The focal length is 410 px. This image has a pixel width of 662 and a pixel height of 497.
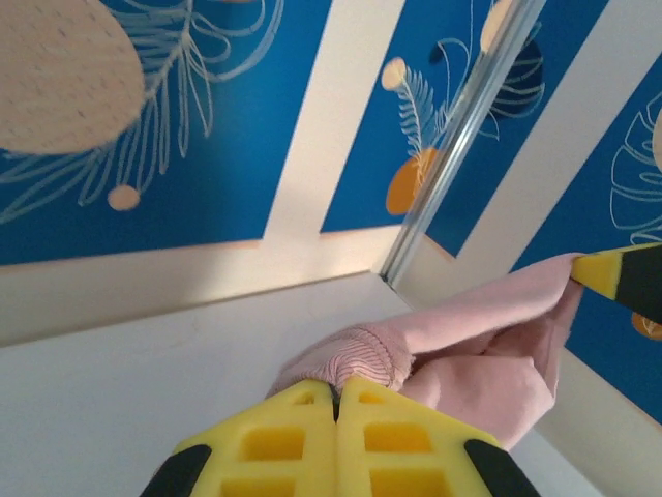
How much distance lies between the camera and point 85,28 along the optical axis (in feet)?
1.255

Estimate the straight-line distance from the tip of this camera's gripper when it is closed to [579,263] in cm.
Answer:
29.5

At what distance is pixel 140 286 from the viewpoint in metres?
0.602

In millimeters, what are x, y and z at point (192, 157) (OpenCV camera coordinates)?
(-181, -117, 528)

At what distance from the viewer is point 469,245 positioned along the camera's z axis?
862 millimetres

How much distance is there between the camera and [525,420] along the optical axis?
9.20 inches

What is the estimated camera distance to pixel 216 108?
1.664 ft

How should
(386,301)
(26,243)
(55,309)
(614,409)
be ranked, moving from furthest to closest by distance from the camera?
(386,301)
(614,409)
(55,309)
(26,243)

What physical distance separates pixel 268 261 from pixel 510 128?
52.3 cm

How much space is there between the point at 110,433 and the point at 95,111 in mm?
368

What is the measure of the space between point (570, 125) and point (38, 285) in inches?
33.27

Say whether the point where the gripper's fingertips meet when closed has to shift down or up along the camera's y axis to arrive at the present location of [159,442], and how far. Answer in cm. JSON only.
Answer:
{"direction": "down", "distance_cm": 20.0}

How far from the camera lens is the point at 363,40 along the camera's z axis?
578 millimetres

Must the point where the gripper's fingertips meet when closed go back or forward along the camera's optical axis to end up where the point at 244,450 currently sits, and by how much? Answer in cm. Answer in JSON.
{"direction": "back", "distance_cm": 2.8}

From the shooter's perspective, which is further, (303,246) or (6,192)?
(303,246)

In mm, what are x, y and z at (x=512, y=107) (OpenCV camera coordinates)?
(343, -267, 766)

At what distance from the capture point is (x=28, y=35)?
1.190 feet

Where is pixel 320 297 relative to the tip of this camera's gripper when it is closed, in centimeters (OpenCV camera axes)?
(-2.5, 6.6, 73.3)

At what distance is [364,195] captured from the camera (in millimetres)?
792

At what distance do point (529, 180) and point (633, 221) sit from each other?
181mm

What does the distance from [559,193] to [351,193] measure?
372mm

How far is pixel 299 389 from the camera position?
3.29 inches

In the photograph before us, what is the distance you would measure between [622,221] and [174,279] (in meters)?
0.724

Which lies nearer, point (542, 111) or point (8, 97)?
point (8, 97)

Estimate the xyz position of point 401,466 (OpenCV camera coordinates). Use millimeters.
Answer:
(10, 32, 59)

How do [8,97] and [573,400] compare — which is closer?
[8,97]

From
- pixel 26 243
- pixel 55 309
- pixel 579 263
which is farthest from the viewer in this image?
pixel 55 309
